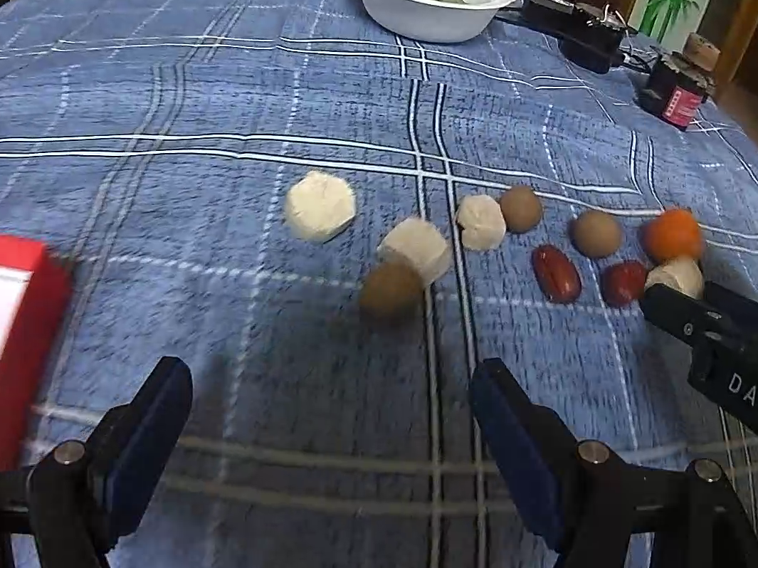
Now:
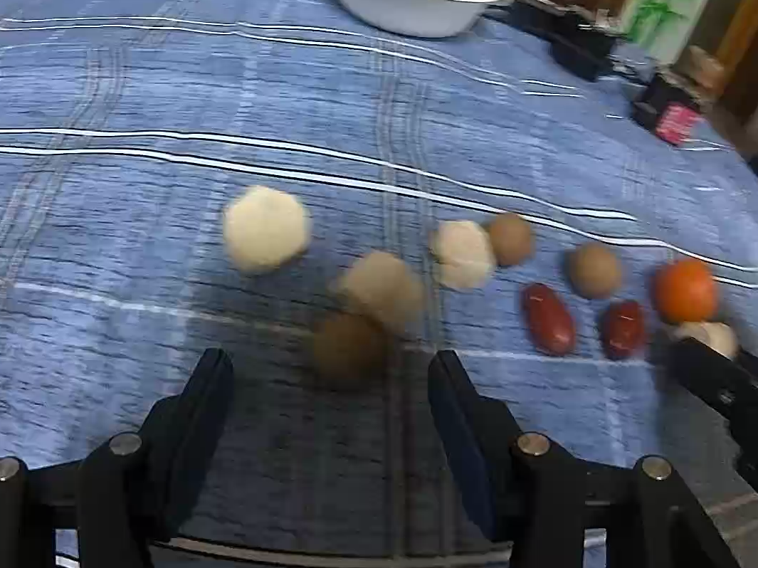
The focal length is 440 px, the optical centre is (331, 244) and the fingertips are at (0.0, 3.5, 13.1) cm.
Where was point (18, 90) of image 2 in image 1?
[88, 102]
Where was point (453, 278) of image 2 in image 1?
[474, 241]
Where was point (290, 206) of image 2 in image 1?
[338, 189]
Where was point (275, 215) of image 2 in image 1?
[327, 197]
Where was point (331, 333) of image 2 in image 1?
[377, 280]
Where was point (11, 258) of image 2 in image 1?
[104, 239]
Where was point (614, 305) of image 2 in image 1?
[617, 264]
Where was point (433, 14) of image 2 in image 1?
[450, 22]
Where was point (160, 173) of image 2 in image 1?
[228, 167]
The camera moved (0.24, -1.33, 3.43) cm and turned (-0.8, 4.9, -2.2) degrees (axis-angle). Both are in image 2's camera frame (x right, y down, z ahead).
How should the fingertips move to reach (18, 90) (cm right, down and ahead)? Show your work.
Match in image 1: (88, 102)
Lens distortion: too large to triangulate
Depth by eye ≈ 17.9 cm
Right of the camera ≈ -16.6 cm
Down from the camera ≈ -8.2 cm
From the fingertips = (right, down, depth) − fingertips = (-16.6, -8.2, 17.9) − (0.0, 3.5, 13.1) = (-16.6, -11.7, 4.8) cm
Between the fingers? no
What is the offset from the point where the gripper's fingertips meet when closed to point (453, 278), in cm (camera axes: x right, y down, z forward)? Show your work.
Match in image 1: (474, 241)
Lens distortion: small
Corrected for the turn = (474, 241) rotated by (0.8, -4.9, 2.2) degrees = (434, 240)
Parallax in y = 240 − 278 = -38 px
Pixels from centre = 240 − 244 = -4 px
Depth = (focal length × move down − pixels from centre × move ahead) / parallax = (440 × (-1.33) − (-4) × 3.43) / (-38) = (-585.2 − (-13.72)) / (-38) = -571.48 / (-38) = 15.0 cm
Right of the camera = (x − centre x) × depth / focal length = (453 − 331) × 15.0 / 440 = 4.2 cm
Down from the camera = (y − centre y) × depth / focal length = (278 − 244) × 15.0 / 440 = 1.2 cm
From the fingertips = (right, down, depth) − fingertips = (4.2, 1.2, 15.0) − (0.0, 3.5, 13.1) = (4.2, -2.3, 1.9) cm
Between the fingers? no
